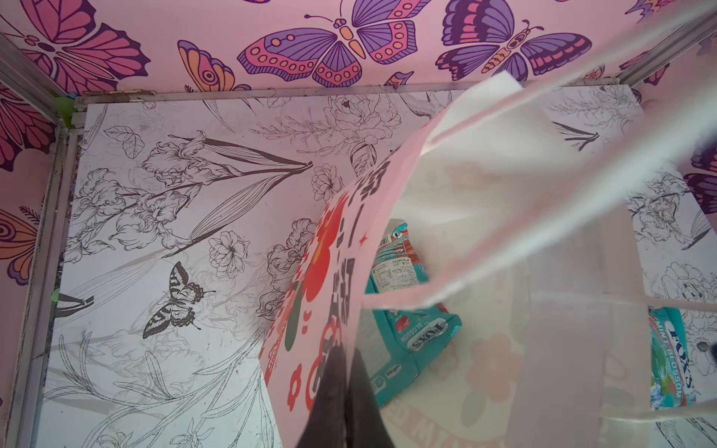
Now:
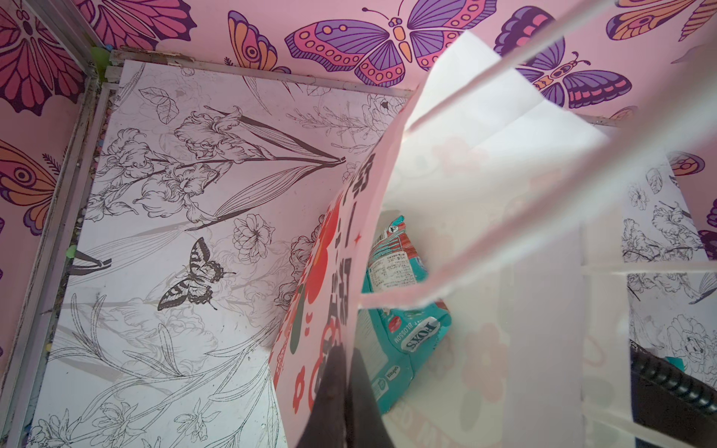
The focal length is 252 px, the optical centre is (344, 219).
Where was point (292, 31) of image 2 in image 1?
[243, 49]
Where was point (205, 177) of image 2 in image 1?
[176, 203]
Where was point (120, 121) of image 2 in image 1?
[89, 163]
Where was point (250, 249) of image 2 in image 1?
[227, 265]
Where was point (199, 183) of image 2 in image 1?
[171, 210]
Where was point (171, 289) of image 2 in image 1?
[154, 316]
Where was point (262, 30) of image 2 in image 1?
[213, 53]
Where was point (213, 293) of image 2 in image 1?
[195, 314]
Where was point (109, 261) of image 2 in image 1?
[91, 299]
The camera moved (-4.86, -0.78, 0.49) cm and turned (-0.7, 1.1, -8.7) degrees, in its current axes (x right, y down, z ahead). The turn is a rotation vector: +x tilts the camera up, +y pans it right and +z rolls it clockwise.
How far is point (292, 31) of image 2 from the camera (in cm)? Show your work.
In image 1: (243, 49)
Lens distortion: small, but non-square pixels can throw off triangulation
Depth by eye ≈ 38.9 cm
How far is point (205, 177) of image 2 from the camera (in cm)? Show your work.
In image 1: (176, 203)
Lens distortion: small
With the camera's turn undone = (176, 203) rotated by (0.7, -1.1, 8.7) degrees = (173, 174)
Disparity in x = 173 - 205 = -32 px
Pixels from centre = 173 - 344 = -171 px
Depth = (focal length * move right - pixels from centre * move ahead) / disparity = (252 * (-4.86) - (-171) * 0.49) / (-32) = (-1224.72 - (-83.79)) / (-32) = -1140.93 / (-32) = 35.7 cm
